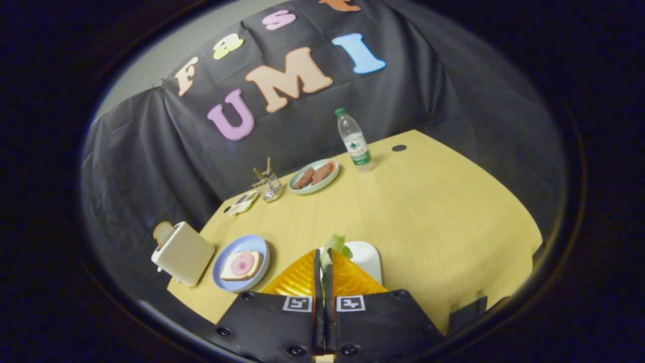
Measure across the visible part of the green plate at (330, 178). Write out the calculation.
Physical size ≈ 22.1 cm
Edge pixels: (289, 189), (339, 164)
Size in the image = sqrt((339 - 289)^2 + (189 - 164)^2) = 56 px
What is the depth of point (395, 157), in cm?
53.9
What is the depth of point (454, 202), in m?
0.269
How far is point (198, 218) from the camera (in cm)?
86.6
